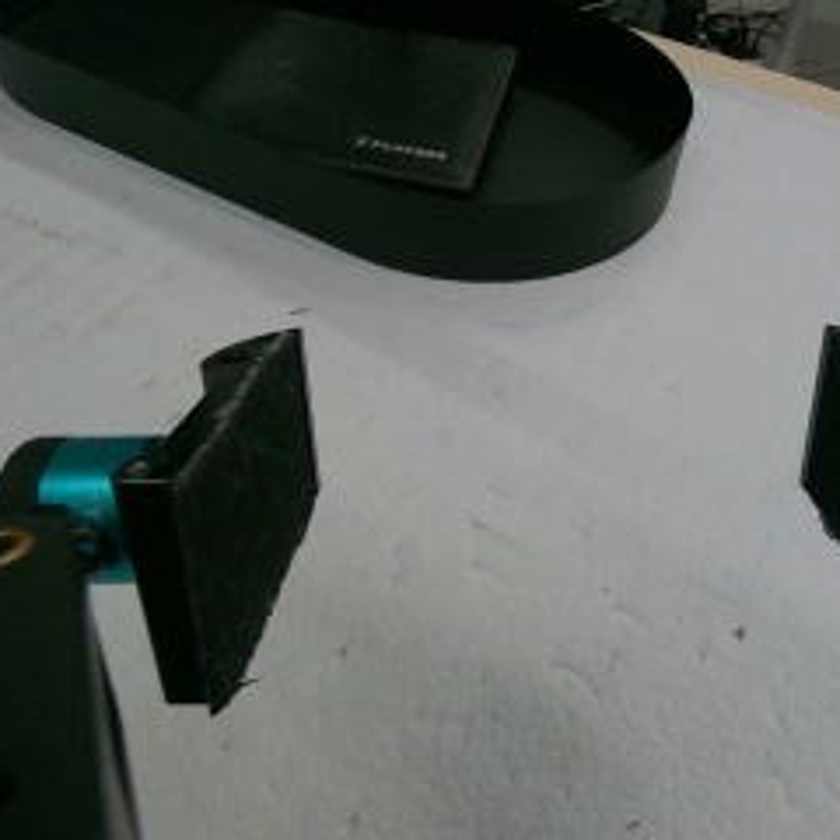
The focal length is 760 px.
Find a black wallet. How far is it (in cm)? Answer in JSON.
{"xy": [369, 96], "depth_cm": 28.0}
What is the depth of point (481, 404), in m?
0.208
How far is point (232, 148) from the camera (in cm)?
24.1
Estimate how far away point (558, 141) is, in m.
0.300
